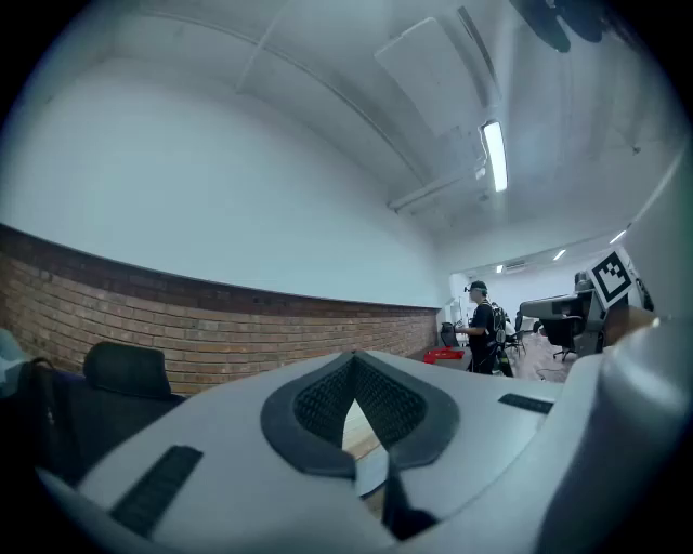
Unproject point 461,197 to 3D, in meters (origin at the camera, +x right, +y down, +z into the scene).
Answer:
(2.099, -1.425, 2.522)

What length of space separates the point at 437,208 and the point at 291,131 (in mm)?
2632

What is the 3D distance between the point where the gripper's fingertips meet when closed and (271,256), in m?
0.954

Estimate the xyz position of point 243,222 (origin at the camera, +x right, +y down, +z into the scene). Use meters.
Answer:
(-0.610, -0.300, 0.829)

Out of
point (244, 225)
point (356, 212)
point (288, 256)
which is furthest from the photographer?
point (356, 212)

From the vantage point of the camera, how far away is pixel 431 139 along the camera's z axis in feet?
5.223

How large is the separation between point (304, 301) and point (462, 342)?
333.5 cm

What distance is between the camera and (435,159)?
1898 millimetres

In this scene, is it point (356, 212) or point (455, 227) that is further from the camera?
point (455, 227)

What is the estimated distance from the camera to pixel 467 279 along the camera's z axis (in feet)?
13.514

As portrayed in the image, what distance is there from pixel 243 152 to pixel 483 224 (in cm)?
410.4

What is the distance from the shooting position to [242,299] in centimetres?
88.3

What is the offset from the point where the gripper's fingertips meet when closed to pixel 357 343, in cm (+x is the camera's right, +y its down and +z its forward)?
(7.9, 60.0, 135.2)

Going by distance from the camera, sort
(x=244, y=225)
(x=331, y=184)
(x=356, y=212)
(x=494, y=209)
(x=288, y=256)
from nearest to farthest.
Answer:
(x=244, y=225) → (x=288, y=256) → (x=331, y=184) → (x=356, y=212) → (x=494, y=209)

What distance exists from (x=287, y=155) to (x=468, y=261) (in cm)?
356.6

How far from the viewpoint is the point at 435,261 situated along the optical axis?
3308mm

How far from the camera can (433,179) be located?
226.0cm

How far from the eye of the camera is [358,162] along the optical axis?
1827 mm

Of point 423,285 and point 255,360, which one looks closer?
point 255,360

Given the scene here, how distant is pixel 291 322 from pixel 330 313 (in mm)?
349

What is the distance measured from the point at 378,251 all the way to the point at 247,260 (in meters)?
1.293

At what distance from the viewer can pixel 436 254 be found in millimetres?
3399

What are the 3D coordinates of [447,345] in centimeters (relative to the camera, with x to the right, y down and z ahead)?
(178.7, 129.7, 255.4)

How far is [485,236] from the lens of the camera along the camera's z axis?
2.778 m

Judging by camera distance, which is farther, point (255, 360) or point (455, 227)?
point (455, 227)

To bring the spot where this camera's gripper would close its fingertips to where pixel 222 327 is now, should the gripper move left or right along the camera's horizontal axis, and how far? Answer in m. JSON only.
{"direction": "left", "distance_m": 0.723}

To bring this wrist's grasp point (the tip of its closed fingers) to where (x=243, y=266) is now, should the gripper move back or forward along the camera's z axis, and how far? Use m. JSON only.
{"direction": "forward", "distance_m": 0.686}
